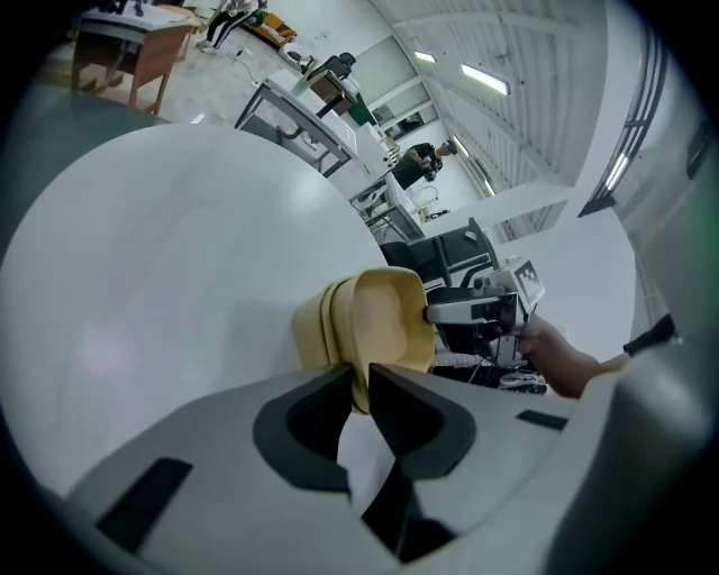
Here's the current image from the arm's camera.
Given the spot at (279, 323) and the spot at (458, 263), the farther one from the lens is the spot at (458, 263).
Comparing the spot at (499, 227) and the spot at (243, 231), the more distant object is the spot at (499, 227).
From the lens, the spot at (294, 280) is about 176mm away.
The spot at (279, 323) and the spot at (458, 263) sit about 1312mm from each other.
Seen from the camera, the spot at (305, 233) lies at a depth of 205mm.
A string stretched from the spot at (294, 280) to the spot at (263, 160) would measure 167mm.
